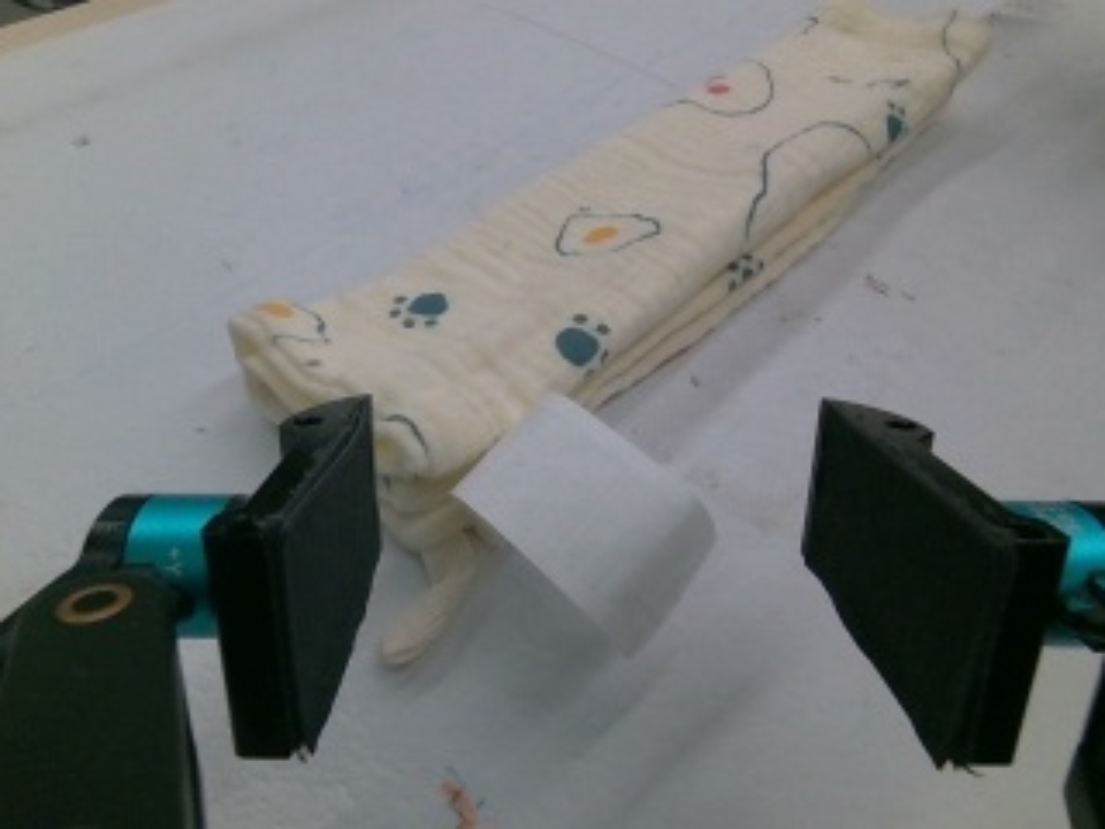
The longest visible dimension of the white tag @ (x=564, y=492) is 4 centimeters.
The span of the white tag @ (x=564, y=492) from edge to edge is 3 centimeters.
